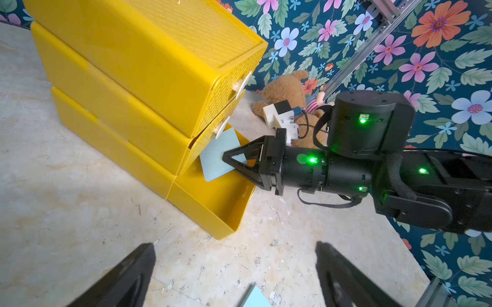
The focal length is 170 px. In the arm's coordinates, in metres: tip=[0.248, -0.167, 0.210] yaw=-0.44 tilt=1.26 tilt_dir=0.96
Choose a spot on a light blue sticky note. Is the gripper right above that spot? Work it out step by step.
Light blue sticky note: at (216, 156)
Going straight down, the gripper lands at: (169, 294)
Offset right in the picture ≈ 0.017 m
Offset up in the picture ≈ 0.163 m
Picture right, in the arm's axes = (cos(yaw), sin(yaw)) = (cos(-0.44), sin(-0.44)) = (0.905, -0.426)
Picture up, in the arm's axes = (-sin(yaw), cos(yaw)) = (0.426, 0.905)
Move = offset right · picture right + offset up · picture up = 0.017 · (0.905, -0.426) + 0.163 · (0.426, 0.905) = (0.085, 0.140) m
Target = tip + move = (0.248, -0.167) + (0.085, 0.140) = (0.333, -0.027) m
Distance to move = √(0.085² + 0.140²) = 0.164 m
Lined up (within 0.02 m)? 0.164 ≥ 0.02, so no
